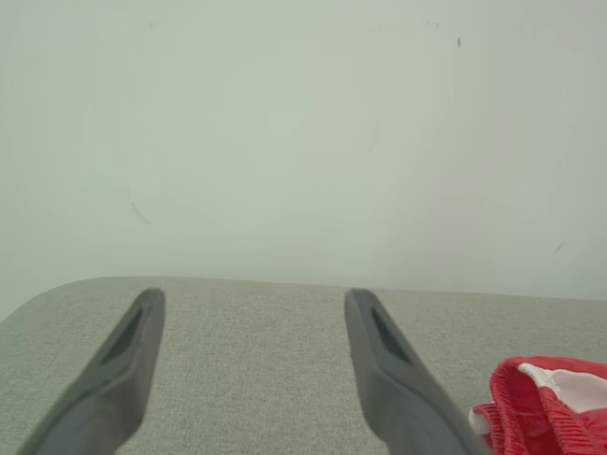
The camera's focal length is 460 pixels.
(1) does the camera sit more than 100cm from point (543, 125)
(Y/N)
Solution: N
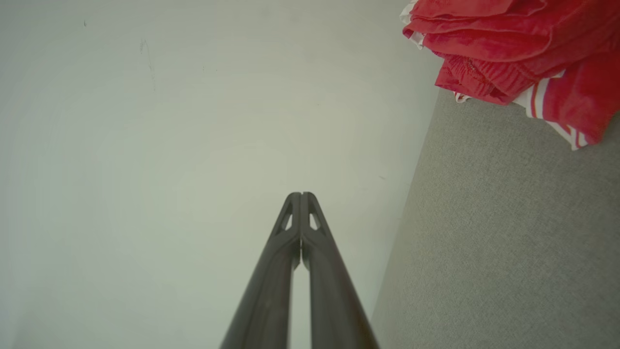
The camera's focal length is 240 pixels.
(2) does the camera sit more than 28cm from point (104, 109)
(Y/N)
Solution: Y
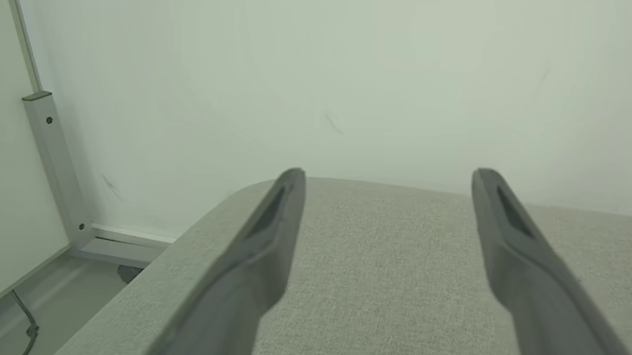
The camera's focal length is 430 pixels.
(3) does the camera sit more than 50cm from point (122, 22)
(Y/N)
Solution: Y
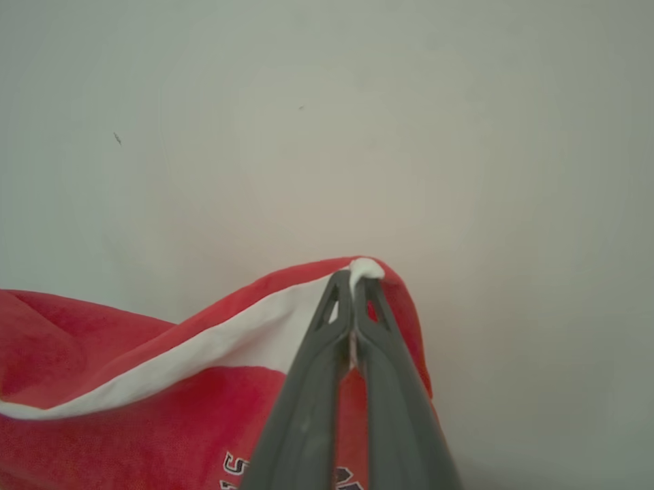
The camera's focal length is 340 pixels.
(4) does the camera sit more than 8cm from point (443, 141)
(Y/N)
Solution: Y
